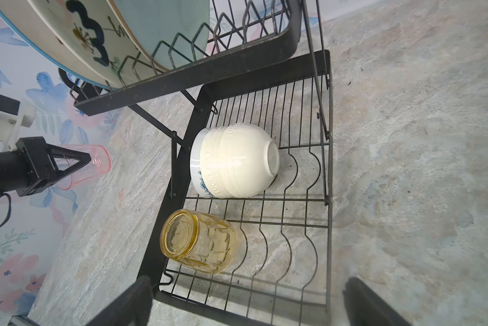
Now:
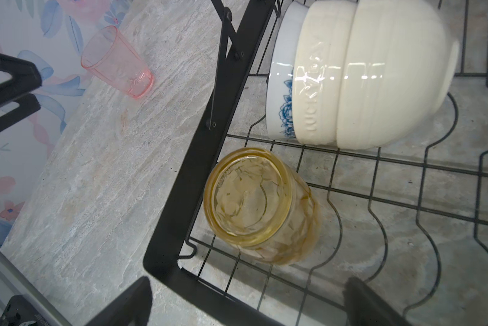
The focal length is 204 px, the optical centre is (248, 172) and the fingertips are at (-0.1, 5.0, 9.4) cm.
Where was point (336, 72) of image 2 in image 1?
[216, 165]
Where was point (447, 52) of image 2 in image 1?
[263, 149]
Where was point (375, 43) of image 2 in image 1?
[228, 151]
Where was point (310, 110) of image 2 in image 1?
[212, 184]
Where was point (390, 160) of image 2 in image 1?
[269, 199]
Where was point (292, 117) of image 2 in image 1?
[207, 187]
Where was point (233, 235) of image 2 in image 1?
[171, 254]
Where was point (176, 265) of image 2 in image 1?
[158, 289]
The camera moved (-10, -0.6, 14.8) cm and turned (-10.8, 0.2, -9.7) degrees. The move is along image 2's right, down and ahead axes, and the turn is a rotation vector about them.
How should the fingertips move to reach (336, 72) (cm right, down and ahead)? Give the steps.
Match in image 1: (216, 165)
Lens distortion: small
Corrected for the turn = (216, 165) rotated by (10.8, -0.2, 9.7) degrees = (219, 120)
Shift in x = 219 - 336 = -117 px
Pixels from centre = 219 - 248 = -29 px
Depth = (focal length * move right - pixels from centre * move ahead) / shift = (204 * (-10) - (-29) * 14.8) / (-117) = (-2040 - (-429.2)) / (-117) = -1610.8 / (-117) = 13.8 cm
Right of the camera: about 6.0 cm
Down from the camera: about -6.3 cm
Offset = (right, down, depth) - fingertips = (6.0, -6.3, 13.8) - (-0.1, 5.0, 9.4) = (6.1, -11.3, 4.4) cm
Is that point where the fingertips would close? no
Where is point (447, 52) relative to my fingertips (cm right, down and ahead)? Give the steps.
Match in image 1: (263, 149)
Lens distortion: small
Corrected for the turn = (263, 149) rotated by (10.8, -0.2, 9.7) degrees = (270, 112)
Shift in x = 270 - 447 = -177 px
Pixels from centre = 270 - 248 = 22 px
Depth = (focal length * move right - pixels from centre * move ahead) / shift = (204 * (-10) - 22 * 14.8) / (-177) = (-2040 - 325.6) / (-177) = -2365.6 / (-177) = 13.4 cm
Right of the camera: about 13.2 cm
Down from the camera: about -7.4 cm
Offset = (right, down, depth) - fingertips = (13.2, -7.4, 13.4) - (-0.1, 5.0, 9.4) = (13.3, -12.4, 4.0) cm
Is that point where the fingertips would close? no
